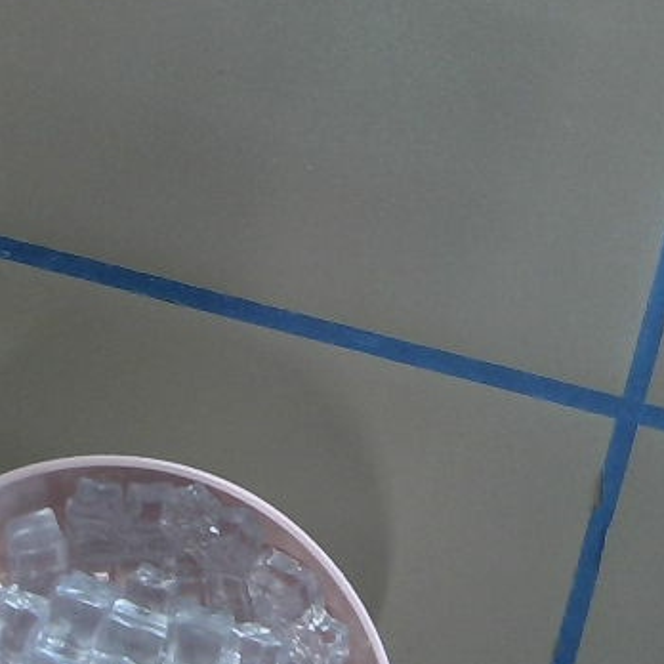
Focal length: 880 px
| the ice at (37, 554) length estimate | 0.032m. |
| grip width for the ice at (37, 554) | 0.023m. |
